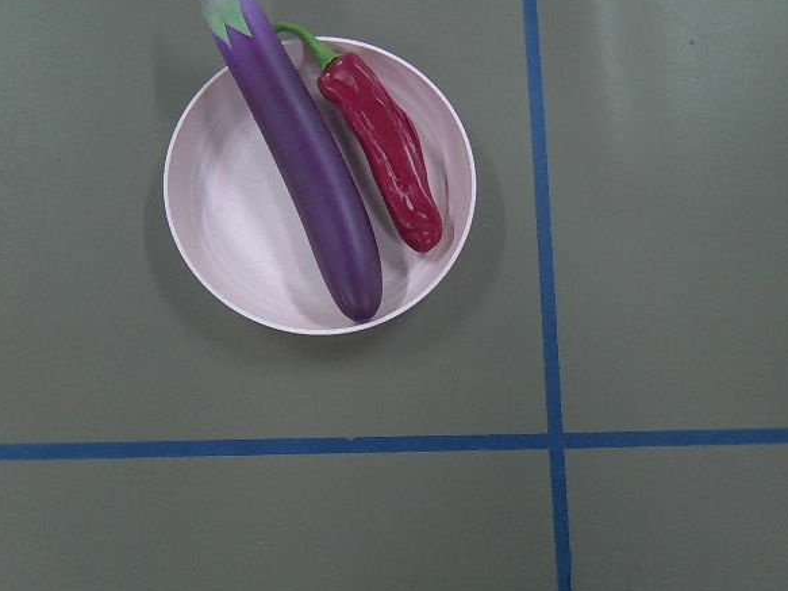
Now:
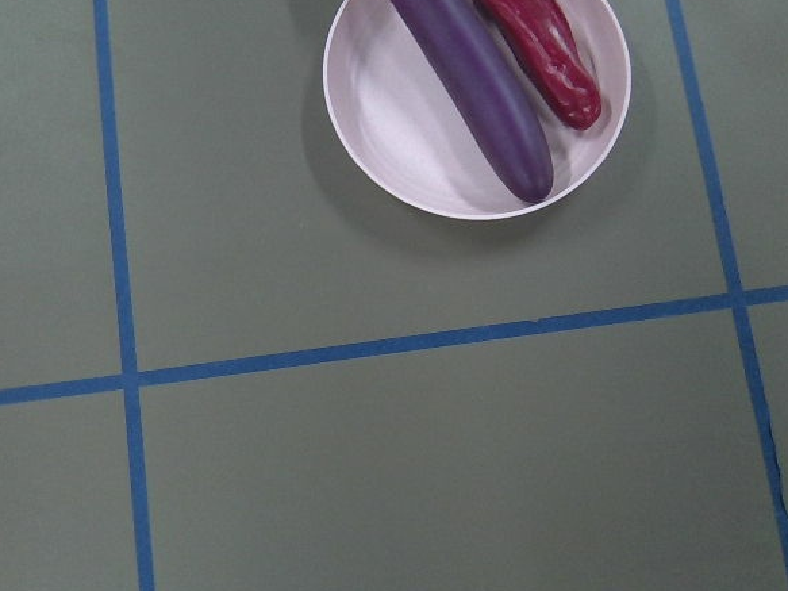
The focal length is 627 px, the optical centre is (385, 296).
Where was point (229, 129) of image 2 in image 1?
[69, 198]
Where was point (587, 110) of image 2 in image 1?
[426, 234]
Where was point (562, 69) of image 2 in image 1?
[408, 190]
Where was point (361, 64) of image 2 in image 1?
[215, 152]
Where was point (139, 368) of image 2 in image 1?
out of view
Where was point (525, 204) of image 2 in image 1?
[351, 323]
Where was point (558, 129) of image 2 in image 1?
[402, 245]
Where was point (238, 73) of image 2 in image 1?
[89, 142]
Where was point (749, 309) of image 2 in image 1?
[566, 452]
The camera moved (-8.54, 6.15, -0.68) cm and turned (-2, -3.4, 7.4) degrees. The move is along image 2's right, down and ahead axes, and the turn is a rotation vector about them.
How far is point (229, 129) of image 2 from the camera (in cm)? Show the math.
In image 1: (69, 198)
Lens distortion: small
With the camera's turn undone = (69, 198) rotated by (2, 3.4, -7.4) degrees = (102, 217)
Disparity in x = 102 - 229 = -127 px
Pixels from centre = 102 - 385 = -283 px
Depth = (focal length × move right - pixels from centre × move ahead) / disparity = (627 × (-8.54) - (-283) × (-0.68)) / (-127) = (-5354.58 - 192.44) / (-127) = -5547.02 / (-127) = 43.7 cm
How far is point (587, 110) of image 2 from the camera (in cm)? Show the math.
In image 1: (426, 234)
Lens distortion: small
With the camera's turn undone = (426, 234) rotated by (2, 3.4, -7.4) degrees = (454, 204)
Disparity in x = 454 - 587 = -133 px
Pixels from centre = 454 - 385 = 69 px
Depth = (focal length × move right - pixels from centre × move ahead) / disparity = (627 × (-8.54) - 69 × (-0.68)) / (-133) = (-5354.58 - (-46.92)) / (-133) = -5307.66 / (-133) = 39.9 cm
